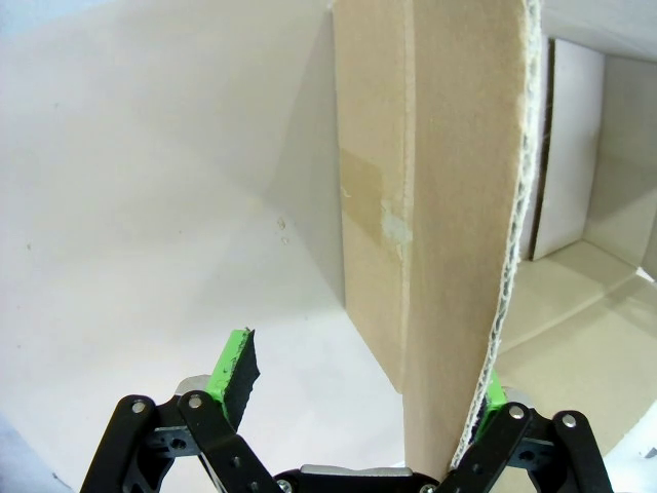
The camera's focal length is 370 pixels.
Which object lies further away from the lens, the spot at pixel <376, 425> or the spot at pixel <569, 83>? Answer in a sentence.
I'd go with the spot at pixel <376, 425>.
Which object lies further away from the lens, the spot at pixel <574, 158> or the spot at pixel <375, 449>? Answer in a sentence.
I'd go with the spot at pixel <375, 449>.
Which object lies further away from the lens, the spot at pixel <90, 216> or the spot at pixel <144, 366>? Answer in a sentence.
I'd go with the spot at pixel <144, 366>.
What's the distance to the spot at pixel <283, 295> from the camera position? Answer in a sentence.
It's 30.2 cm away.
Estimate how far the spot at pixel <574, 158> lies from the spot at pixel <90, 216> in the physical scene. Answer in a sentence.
It comes to 46.4 cm.
